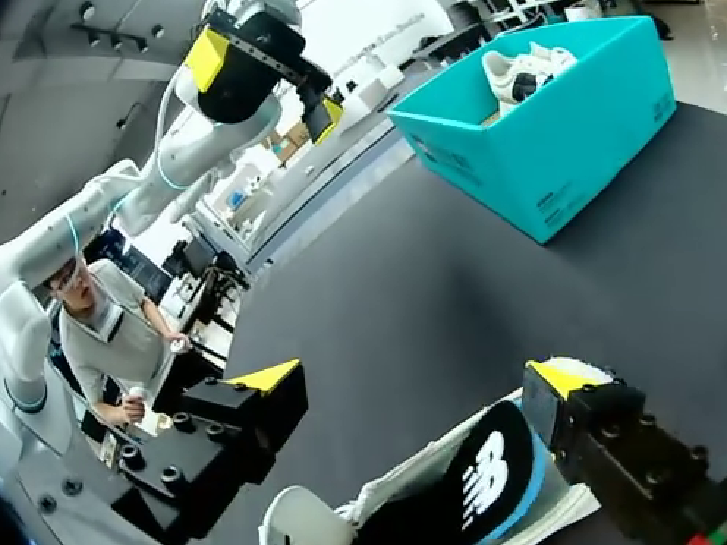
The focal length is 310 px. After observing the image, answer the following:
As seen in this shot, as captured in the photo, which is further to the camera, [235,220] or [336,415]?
[235,220]

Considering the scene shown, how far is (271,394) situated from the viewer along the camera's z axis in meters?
0.088

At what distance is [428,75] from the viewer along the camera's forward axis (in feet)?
4.425

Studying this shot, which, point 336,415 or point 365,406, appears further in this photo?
point 336,415

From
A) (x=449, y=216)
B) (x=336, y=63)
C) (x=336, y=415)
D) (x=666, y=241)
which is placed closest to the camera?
(x=666, y=241)

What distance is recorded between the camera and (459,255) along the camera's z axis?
35.4 centimetres

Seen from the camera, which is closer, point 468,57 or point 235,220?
point 468,57

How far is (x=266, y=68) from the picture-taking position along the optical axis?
21.9cm

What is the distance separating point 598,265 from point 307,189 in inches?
47.74

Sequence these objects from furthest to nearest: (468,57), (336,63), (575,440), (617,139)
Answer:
(336,63)
(468,57)
(617,139)
(575,440)

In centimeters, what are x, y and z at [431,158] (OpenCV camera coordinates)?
(10.7, -18.5, 46.7)

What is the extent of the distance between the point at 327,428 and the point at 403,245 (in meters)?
0.279

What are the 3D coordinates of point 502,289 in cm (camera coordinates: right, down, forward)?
(13.5, 1.8, 28.0)

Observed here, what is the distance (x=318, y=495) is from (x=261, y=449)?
271mm

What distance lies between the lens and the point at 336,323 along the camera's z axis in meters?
0.457

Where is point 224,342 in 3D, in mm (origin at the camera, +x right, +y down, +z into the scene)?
(-1795, 890, 3604)

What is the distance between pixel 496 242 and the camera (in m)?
0.322

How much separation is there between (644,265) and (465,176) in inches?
9.56

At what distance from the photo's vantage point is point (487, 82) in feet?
1.624

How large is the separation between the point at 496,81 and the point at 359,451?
56.6cm

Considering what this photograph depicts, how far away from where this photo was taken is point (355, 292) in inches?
18.61

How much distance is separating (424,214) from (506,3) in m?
4.414

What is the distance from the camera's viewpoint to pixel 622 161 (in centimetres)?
23.0
